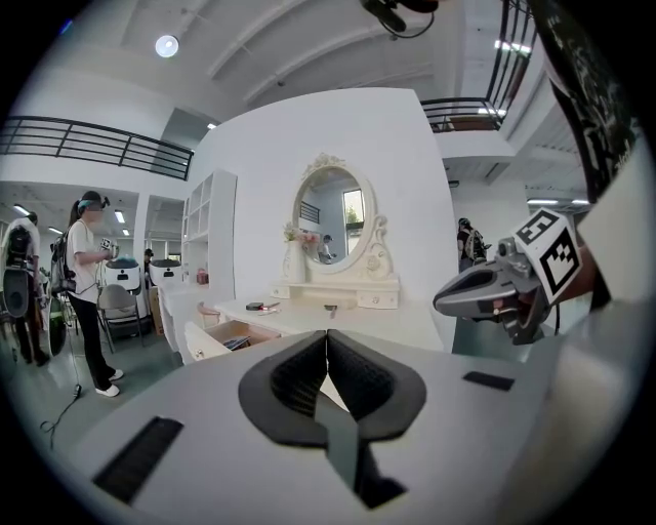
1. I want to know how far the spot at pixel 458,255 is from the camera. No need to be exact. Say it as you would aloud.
sixty centimetres
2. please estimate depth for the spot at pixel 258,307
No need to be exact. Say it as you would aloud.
sixty-five centimetres
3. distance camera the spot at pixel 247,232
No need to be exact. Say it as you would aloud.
one hundred twenty-seven centimetres
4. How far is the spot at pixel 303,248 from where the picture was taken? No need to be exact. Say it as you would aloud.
eighty-nine centimetres
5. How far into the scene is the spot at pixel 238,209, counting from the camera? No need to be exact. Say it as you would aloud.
one hundred thirty-six centimetres
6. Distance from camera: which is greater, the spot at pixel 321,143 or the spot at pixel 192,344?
the spot at pixel 321,143
